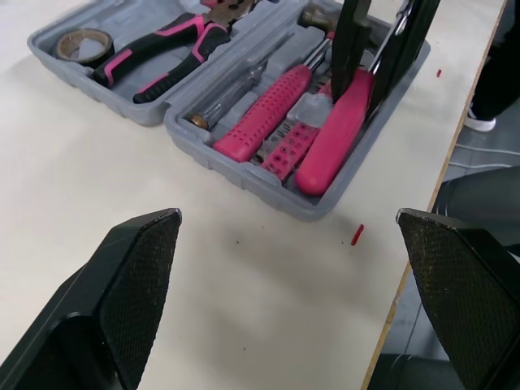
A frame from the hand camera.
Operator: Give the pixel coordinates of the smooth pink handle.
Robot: (337,131)
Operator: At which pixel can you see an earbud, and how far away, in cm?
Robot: I can't spot any earbud.
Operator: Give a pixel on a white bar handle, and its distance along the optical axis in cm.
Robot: I don't see any white bar handle in this image.
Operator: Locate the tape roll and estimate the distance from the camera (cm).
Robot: (84,42), 24.5 centimetres
